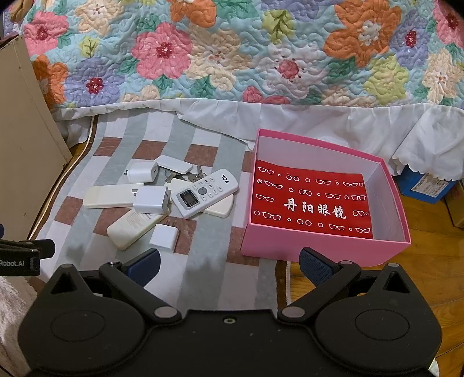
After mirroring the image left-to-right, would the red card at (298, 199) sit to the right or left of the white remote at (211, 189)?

left

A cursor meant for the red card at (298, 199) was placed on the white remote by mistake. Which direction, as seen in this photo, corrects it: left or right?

right

